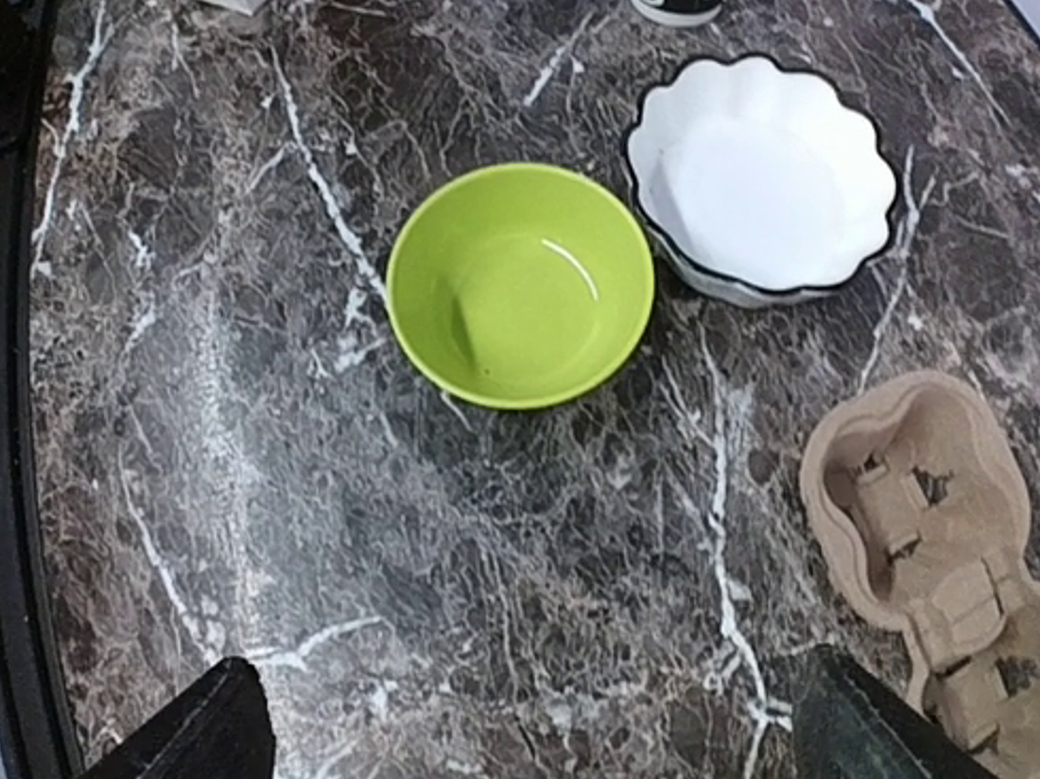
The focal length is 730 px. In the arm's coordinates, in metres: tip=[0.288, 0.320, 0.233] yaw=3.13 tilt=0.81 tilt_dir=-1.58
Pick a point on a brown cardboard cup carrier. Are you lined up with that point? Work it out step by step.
Brown cardboard cup carrier: at (913, 480)
Where the gripper would land if it went straight down: (537, 635)
Error right in the image ~ 0.181 m
Error up in the image ~ 0.061 m
Image right, in the arm's axes = (cos(yaw), sin(yaw)) = (cos(3.13), sin(3.13)) = (-1.000, 0.012)
Image up, in the arm's axes = (-sin(yaw), cos(yaw)) = (-0.012, -1.000)
Move = error right * image right + error up * image up = 0.181 * (-1.000, 0.012) + 0.061 * (-0.012, -1.000) = (-0.182, -0.059) m
Goal = tip + move = (0.288, 0.320) + (-0.182, -0.059) = (0.106, 0.261) m
Distance to move = sqrt((-0.182)**2 + (-0.059)**2) = 0.191 m
Lined up (within 0.02 m)? 0.191 >= 0.02, so no
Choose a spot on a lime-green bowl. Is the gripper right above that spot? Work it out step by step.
Lime-green bowl: at (521, 279)
Where the gripper would land if it went straight down: (537, 635)
Error right in the image ~ -0.007 m
Error up in the image ~ 0.164 m
Image right, in the arm's axes = (cos(yaw), sin(yaw)) = (cos(3.13), sin(3.13)) = (-1.000, 0.012)
Image up, in the arm's axes = (-sin(yaw), cos(yaw)) = (-0.012, -1.000)
Move = error right * image right + error up * image up = -0.007 * (-1.000, 0.012) + 0.164 * (-0.012, -1.000) = (0.005, -0.164) m
Goal = tip + move = (0.288, 0.320) + (0.005, -0.164) = (0.293, 0.156) m
Distance to move = sqrt(0.005**2 + (-0.164)**2) = 0.164 m
Lined up (within 0.02 m)? 0.164 >= 0.02, so no
